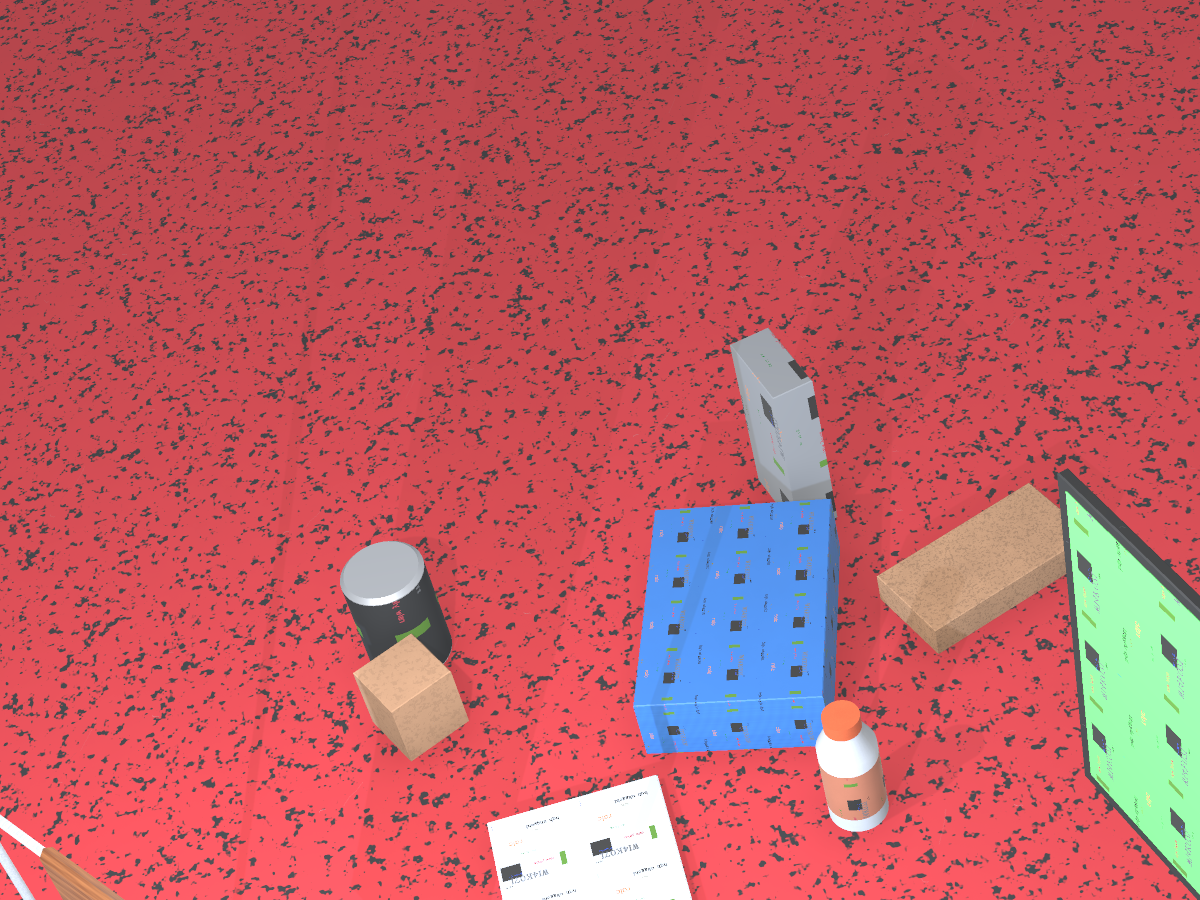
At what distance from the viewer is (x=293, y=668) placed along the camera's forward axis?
214.5 centimetres

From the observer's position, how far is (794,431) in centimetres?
205.9

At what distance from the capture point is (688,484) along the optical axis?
2213mm

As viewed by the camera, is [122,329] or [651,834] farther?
[122,329]

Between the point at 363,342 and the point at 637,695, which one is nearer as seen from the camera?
the point at 637,695

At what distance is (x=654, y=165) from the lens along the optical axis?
8.412ft

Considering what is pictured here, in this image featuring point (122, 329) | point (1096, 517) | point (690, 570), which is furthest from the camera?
point (122, 329)

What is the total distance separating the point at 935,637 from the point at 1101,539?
20.04 inches

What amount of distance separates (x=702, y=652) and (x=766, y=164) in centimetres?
72.4

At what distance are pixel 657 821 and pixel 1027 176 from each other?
0.85 metres

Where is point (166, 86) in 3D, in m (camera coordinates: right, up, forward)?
(-0.514, 0.431, 2.859)

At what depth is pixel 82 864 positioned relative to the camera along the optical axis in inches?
80.00

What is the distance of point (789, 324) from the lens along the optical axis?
2342 millimetres

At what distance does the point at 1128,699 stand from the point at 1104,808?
313 mm

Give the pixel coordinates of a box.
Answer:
(738,627)

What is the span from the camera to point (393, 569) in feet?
6.73

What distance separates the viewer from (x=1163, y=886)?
181.1cm

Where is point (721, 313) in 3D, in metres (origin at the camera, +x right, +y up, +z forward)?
(0.120, 0.134, 2.373)
